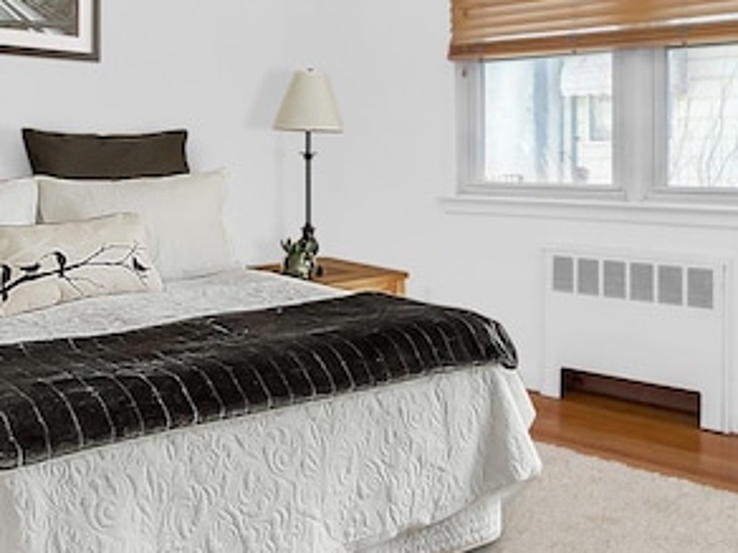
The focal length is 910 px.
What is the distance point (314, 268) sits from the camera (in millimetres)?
3795

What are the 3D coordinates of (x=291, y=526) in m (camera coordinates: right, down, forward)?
(-0.16, 0.51, 1.91)

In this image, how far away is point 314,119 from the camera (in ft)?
12.9

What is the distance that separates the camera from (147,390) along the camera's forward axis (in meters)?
1.73

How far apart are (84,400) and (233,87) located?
2.77 meters

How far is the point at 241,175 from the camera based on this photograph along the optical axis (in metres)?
4.27

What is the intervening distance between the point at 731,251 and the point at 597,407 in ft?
2.76

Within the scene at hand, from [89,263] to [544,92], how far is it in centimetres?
214

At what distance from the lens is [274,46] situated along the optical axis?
436cm

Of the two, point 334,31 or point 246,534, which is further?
point 334,31

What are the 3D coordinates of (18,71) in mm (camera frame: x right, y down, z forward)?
(-1331, -782, 3400)

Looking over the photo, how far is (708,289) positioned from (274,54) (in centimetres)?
228

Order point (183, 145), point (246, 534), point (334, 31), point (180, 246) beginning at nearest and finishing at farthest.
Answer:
point (246, 534) < point (180, 246) < point (183, 145) < point (334, 31)

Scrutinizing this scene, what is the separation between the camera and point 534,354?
3.97m

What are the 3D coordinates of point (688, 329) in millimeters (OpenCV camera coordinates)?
(1221, 196, 3501)

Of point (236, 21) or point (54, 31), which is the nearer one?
point (54, 31)

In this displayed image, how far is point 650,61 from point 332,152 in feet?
5.55

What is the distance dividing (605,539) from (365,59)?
2.73m

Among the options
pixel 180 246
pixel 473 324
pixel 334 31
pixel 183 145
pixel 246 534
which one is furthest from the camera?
pixel 334 31

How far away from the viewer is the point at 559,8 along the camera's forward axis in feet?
12.1

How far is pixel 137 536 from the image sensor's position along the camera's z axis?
1.68m

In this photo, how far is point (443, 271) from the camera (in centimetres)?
427

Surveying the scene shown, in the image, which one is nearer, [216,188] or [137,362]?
[137,362]
